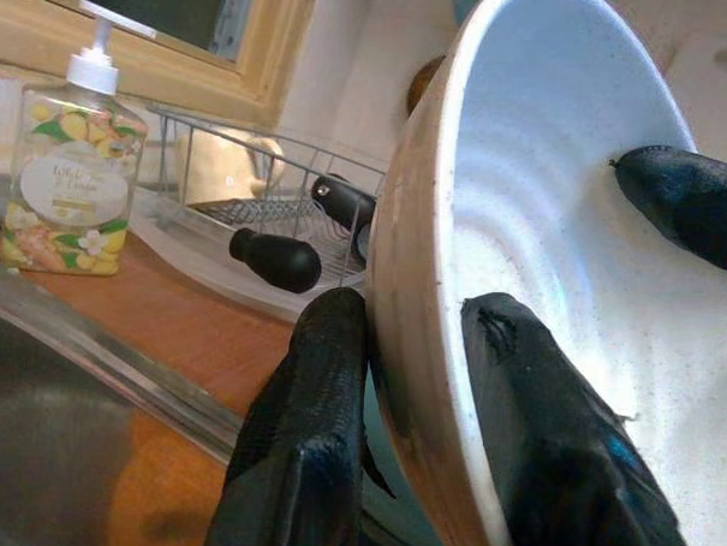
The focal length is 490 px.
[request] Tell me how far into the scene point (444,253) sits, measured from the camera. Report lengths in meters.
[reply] It's about 0.062 m away.
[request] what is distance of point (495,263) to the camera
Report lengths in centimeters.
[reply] 16.3 cm or so.
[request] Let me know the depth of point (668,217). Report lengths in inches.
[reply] Depth: 6.4 in.
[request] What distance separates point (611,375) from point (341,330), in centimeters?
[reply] About 14.1 cm.
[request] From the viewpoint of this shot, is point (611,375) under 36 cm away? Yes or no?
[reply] yes
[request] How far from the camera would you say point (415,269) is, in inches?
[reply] Close to 2.7 in.
